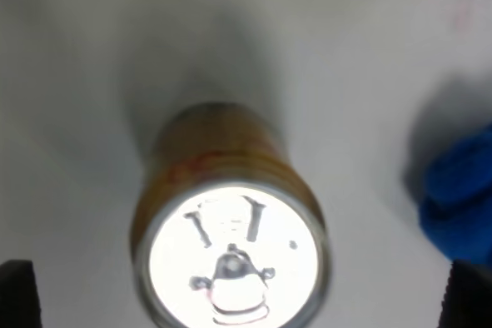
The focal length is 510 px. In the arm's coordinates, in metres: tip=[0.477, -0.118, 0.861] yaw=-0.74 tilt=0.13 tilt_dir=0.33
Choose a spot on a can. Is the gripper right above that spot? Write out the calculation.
Can: at (228, 241)
Spot straight below the gripper: (232, 245)
Gap right in the picture: about -0.001 m
Gap up in the picture: about 0.001 m
Picture right, in the arm's axes = (cos(yaw), sin(yaw)) = (cos(-0.74), sin(-0.74)) = (0.738, -0.674)
Picture up, in the arm's axes = (-sin(yaw), cos(yaw)) = (0.674, 0.738)
Move = gap right * picture right + gap up * picture up = -0.001 * (0.738, -0.674) + 0.001 * (0.674, 0.738) = (0.000, 0.001) m
New position = tip + move = (0.477, -0.118) + (0.000, 0.001) = (0.477, -0.117) m
Length of the move = sqrt(0.000^2 + 0.001^2) = 0.001 m
Lined up (within 0.02 m)? 0.001 < 0.02, so yes
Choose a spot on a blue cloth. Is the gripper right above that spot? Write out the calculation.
Blue cloth: at (459, 204)
Spot straight below the gripper: (232, 245)
Gap right in the picture: about 0.099 m
Gap up in the picture: about -0.007 m (measured in the arm's xy plane; from this camera angle, the point appears above the landing spot)
Picture right, in the arm's axes = (cos(yaw), sin(yaw)) = (cos(-0.74), sin(-0.74)) = (0.738, -0.674)
Picture up, in the arm's axes = (-sin(yaw), cos(yaw)) = (0.674, 0.738)
Move = gap right * picture right + gap up * picture up = 0.099 * (0.738, -0.674) + (-0.007) * (0.674, 0.738) = (0.068, -0.072) m
New position = tip + move = (0.477, -0.118) + (0.068, -0.072) = (0.545, -0.190) m
Length of the move = sqrt(0.068^2 + (-0.072)^2) = 0.099 m
Lined up (within 0.02 m)? 0.099 >= 0.02, so no
